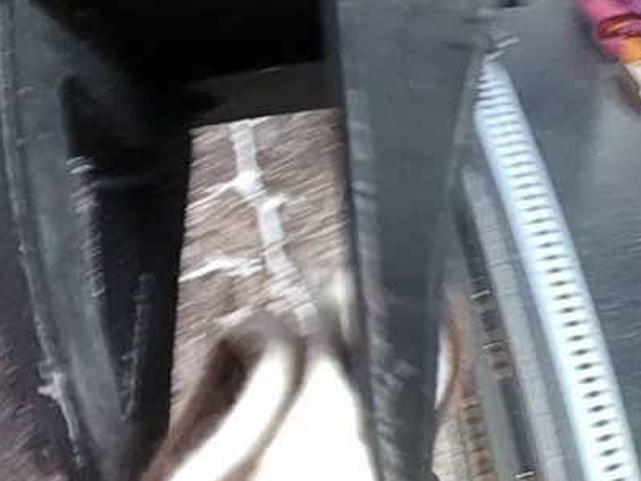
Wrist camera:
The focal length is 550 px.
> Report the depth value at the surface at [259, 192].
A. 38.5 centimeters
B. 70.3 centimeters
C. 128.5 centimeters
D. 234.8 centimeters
A.
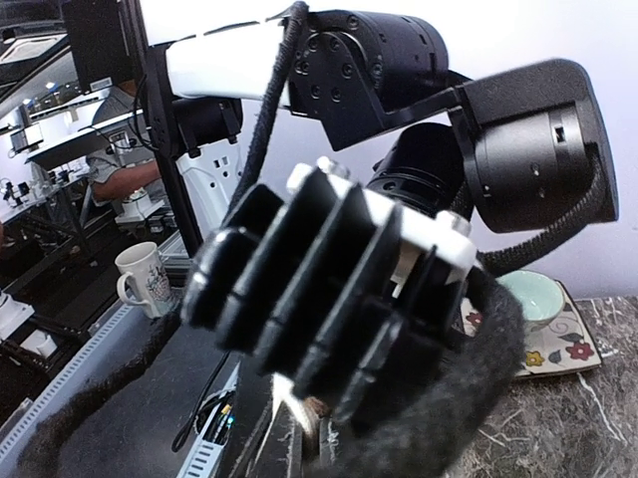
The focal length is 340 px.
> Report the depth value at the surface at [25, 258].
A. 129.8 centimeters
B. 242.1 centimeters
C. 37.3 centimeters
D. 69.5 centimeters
B.
